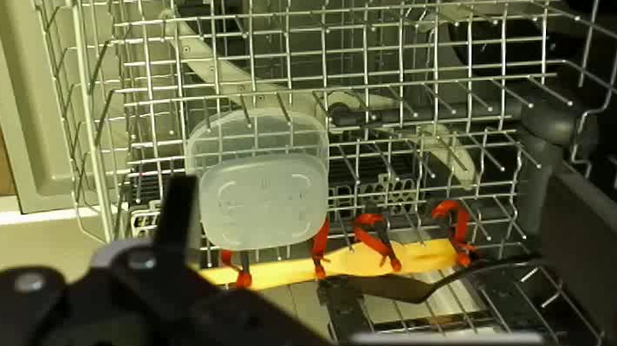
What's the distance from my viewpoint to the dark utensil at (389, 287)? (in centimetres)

82.6cm or so.

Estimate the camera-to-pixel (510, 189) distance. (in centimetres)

It's about 83.1cm away.

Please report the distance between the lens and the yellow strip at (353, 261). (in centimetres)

Approximately 79.7cm.

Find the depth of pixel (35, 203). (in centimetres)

Close to 119.8cm.

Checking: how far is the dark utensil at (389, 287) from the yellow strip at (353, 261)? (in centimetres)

Close to 6.6cm.

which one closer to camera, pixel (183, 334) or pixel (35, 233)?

The closer one is pixel (183, 334).

